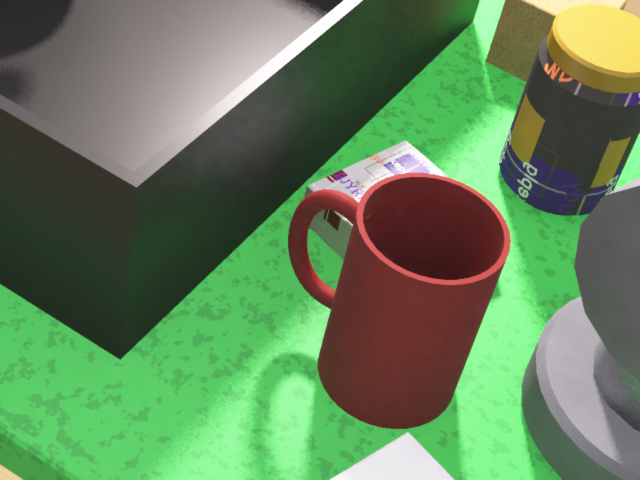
Checking the mug at (396, 312) against the jar at (576, 112), the farther from the camera turns out to be the jar.
Comparing how far point (270, 446) and point (551, 295) are from the camera, the farther is point (551, 295).
Between point (337, 444) and point (461, 109), the object deeper in the scene is point (461, 109).
distance from the jar at (576, 112) to the mug at (396, 312) is roughly 20.1 centimetres
The camera sees point (598, 79) at a depth of 71.3 centimetres.
Relative to the camera, point (40, 27) is deeper than point (614, 319) by 23.5 centimetres.
Point (461, 109) and point (598, 79) sit about 14.6 centimetres from each other.
